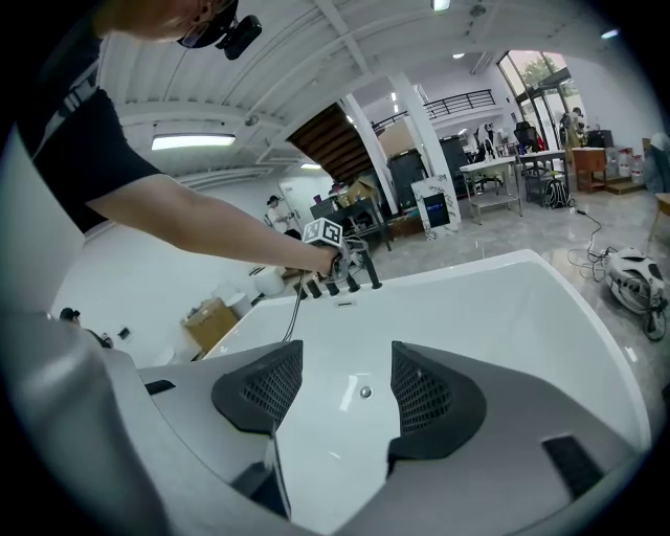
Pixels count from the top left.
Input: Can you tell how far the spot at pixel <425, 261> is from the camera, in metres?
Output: 1.72
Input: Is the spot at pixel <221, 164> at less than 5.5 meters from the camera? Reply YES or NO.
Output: YES
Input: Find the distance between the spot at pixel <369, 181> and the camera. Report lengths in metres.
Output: 2.50
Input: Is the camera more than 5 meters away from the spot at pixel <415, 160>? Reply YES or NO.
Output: NO
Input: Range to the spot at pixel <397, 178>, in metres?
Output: 2.42
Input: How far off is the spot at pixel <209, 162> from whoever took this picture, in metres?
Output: 2.18
